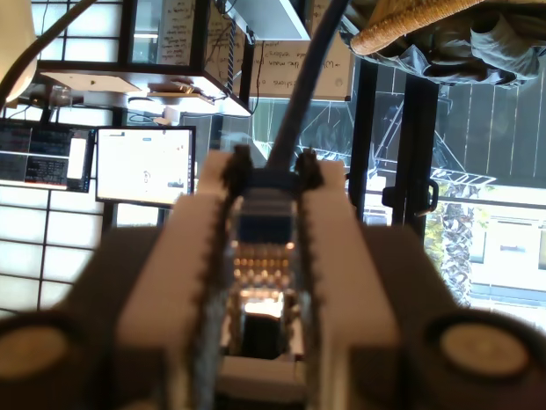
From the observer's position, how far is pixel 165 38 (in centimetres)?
209.9

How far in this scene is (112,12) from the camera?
2.49 meters

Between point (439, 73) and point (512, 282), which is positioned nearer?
point (439, 73)

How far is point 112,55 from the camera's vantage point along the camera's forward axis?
248.3 centimetres

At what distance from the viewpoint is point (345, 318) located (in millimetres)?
74

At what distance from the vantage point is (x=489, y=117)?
302.1cm

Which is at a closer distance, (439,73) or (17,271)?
(439,73)

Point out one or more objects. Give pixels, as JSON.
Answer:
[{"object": "cable", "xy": [302, 90]}]

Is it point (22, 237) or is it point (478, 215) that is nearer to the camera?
point (22, 237)

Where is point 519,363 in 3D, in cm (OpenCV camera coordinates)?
(2.9, 1.9, 6.5)

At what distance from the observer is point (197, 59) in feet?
5.50

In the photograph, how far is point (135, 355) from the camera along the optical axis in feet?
0.23

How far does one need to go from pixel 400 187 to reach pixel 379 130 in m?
0.33

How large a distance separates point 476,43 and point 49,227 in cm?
210.3

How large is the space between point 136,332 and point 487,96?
3.25m

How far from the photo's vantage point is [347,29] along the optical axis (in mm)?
1984

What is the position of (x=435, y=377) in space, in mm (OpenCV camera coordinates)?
(19, 20, 64)

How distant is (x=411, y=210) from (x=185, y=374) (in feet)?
7.97
